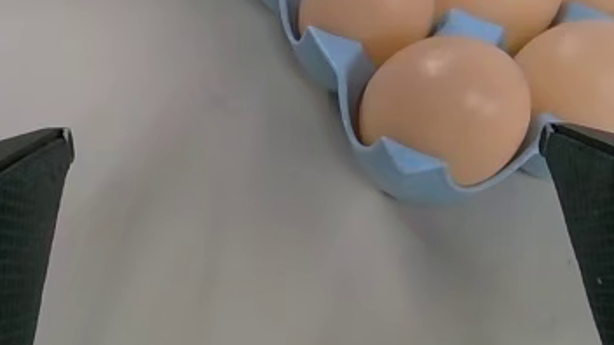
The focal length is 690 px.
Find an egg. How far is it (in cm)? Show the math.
Position in the image: (450, 96)
Edge pixels: (376, 71), (524, 135)
Apparent size = √((524 − 376)² + (135 − 71)²) = 161 px
Actual size ≈ 4.0 cm
Distance from the camera = focal length × actual size ÷ apparent size = 690 × 4.0 ÷ 161 = 17.1 cm
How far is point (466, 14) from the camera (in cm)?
21.2
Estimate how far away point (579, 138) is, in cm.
9.3
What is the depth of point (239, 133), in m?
0.21
